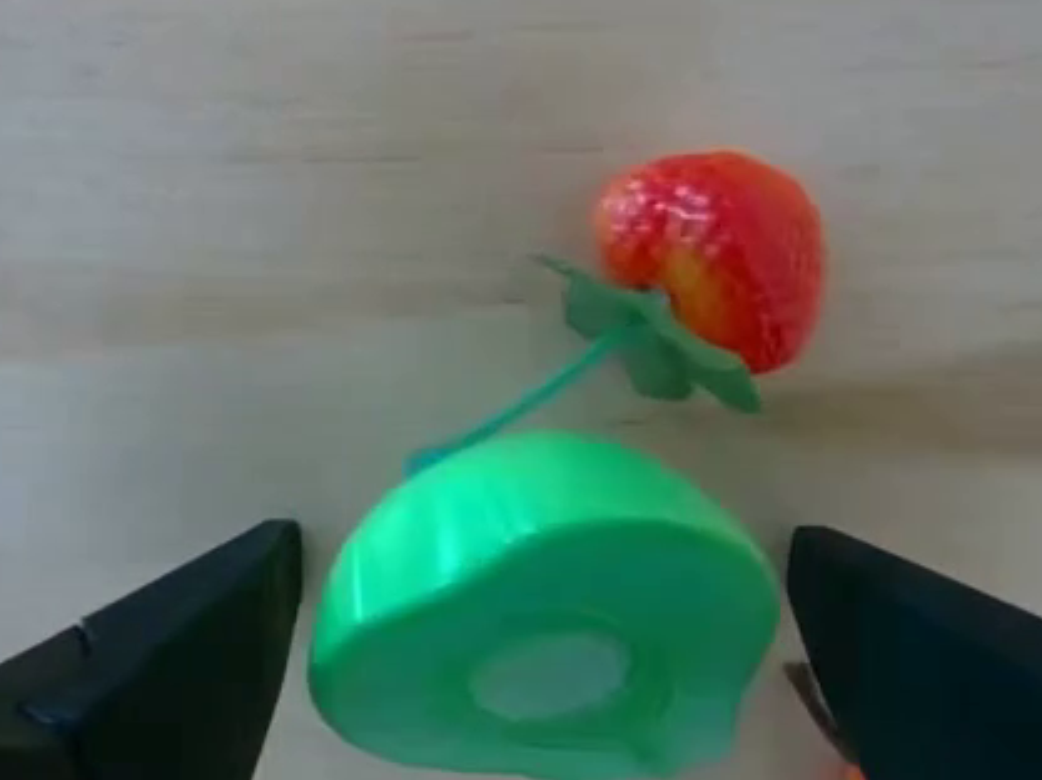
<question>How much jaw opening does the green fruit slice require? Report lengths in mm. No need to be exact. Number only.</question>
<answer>53</answer>
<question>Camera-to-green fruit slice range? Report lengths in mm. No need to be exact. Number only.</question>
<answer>87</answer>
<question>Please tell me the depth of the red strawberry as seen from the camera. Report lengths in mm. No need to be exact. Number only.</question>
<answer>89</answer>
